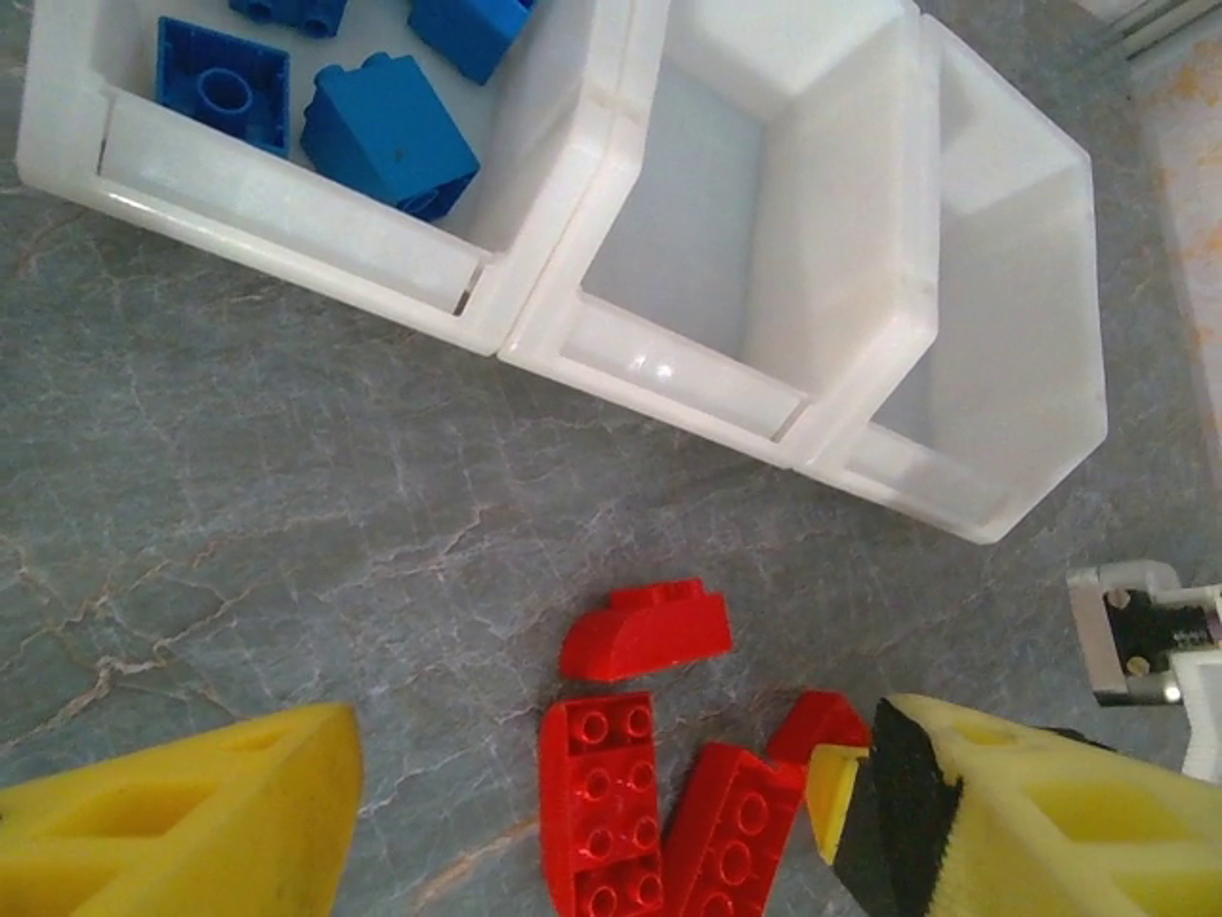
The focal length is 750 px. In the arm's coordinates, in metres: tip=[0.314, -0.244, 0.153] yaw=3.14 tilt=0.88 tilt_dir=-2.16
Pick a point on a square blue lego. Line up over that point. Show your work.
Square blue lego: pixel (222, 81)
Going straight down, the gripper lands at: (335, 691)
Gap right in the picture ≈ -0.048 m
Gap up in the picture ≈ 0.159 m
Picture right, in the arm's axes = (cos(yaw), sin(yaw)) = (cos(3.14), sin(3.14)) = (-1.000, 0.002)
Picture up, in the arm's axes = (-sin(yaw), cos(yaw)) = (-0.002, -1.000)
Move = gap right · picture right + gap up · picture up = -0.048 · (-1.000, 0.002) + 0.159 · (-0.002, -1.000) = (0.048, -0.159) m
Target = tip + move = (0.314, -0.244) + (0.048, -0.159) = (0.362, -0.403) m
Length of the move = √(0.048² + (-0.159)²) = 0.166 m
Lined up before moving (within 0.02 m)? 0.166 ≥ 0.02, so no
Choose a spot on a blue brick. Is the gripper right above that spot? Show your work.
Blue brick: pixel (472, 33)
Going straight down, the gripper lands at: (335, 691)
Gap right in the picture ≈ 0.021 m
Gap up in the picture ≈ 0.206 m
Picture right, in the arm's axes = (cos(yaw), sin(yaw)) = (cos(3.14), sin(3.14)) = (-1.000, 0.002)
Picture up, in the arm's axes = (-sin(yaw), cos(yaw)) = (-0.002, -1.000)
Move = gap right · picture right + gap up · picture up = 0.021 · (-1.000, 0.002) + 0.206 · (-0.002, -1.000) = (-0.021, -0.206) m
Target = tip + move = (0.314, -0.244) + (-0.021, -0.206) = (0.293, -0.450) m
Length of the move = √((-0.021)² + (-0.206)²) = 0.207 m
Lined up (within 0.02 m)? 0.207 ≥ 0.02, so no
